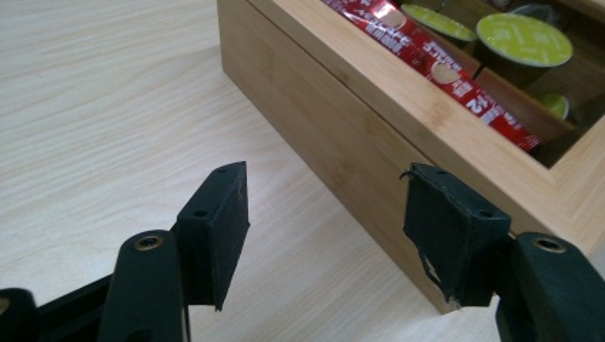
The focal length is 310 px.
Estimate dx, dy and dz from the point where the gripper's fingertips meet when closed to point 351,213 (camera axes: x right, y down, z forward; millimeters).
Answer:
(20, 18, 75)

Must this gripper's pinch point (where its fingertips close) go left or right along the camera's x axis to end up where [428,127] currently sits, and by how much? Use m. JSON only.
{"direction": "right", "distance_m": 0.038}

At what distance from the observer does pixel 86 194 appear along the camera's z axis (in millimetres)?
176

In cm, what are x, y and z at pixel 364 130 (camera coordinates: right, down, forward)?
(2.9, -1.9, 14.7)

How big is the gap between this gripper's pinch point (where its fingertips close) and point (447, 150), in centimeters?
4.7

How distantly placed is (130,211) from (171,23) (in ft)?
0.64

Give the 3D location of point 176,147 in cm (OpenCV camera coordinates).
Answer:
(-8.3, -1.6, 20.3)

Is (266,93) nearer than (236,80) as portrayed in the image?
Yes

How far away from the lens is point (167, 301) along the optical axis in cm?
5.2

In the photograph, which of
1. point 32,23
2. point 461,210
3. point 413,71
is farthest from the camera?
point 32,23

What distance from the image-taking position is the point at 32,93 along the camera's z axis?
214 mm

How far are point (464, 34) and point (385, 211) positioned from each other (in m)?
0.12

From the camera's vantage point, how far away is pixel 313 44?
14.9cm

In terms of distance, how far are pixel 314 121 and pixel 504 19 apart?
138mm

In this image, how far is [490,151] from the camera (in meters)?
0.11

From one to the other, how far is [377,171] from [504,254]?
0.09 metres

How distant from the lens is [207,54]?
0.859 feet

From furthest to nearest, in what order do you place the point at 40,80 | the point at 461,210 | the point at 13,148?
the point at 40,80, the point at 13,148, the point at 461,210

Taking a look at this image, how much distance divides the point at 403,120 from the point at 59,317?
11.9 cm

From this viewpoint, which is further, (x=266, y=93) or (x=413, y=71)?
(x=266, y=93)

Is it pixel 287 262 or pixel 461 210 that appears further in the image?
pixel 287 262

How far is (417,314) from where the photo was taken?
161mm

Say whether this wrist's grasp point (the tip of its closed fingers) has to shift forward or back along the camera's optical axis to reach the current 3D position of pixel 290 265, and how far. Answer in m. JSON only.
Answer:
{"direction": "forward", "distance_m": 0.054}

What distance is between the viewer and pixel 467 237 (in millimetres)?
70

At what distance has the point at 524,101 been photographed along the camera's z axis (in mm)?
158

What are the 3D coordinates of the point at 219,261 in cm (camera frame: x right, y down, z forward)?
(-2.0, 2.1, 7.3)

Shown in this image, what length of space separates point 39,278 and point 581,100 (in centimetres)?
32.0
